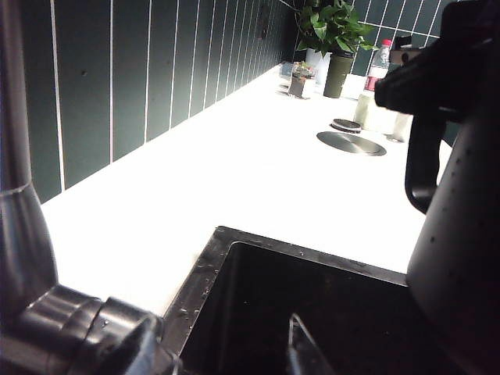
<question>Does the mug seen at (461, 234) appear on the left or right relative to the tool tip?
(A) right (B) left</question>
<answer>A</answer>
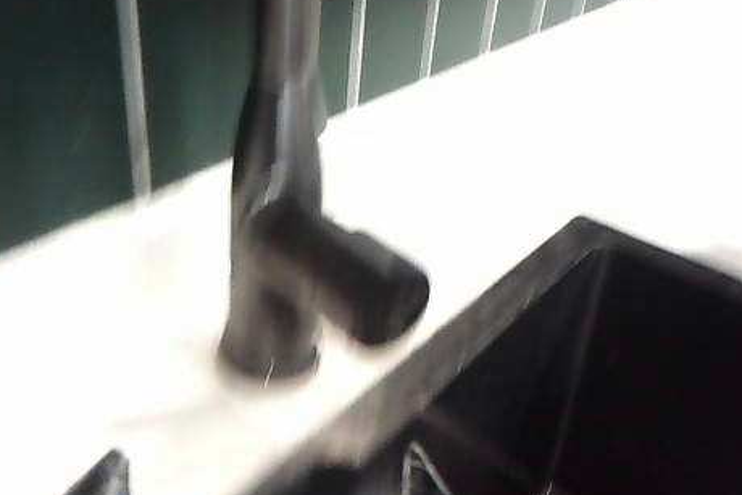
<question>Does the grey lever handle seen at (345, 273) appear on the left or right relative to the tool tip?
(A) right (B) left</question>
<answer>A</answer>
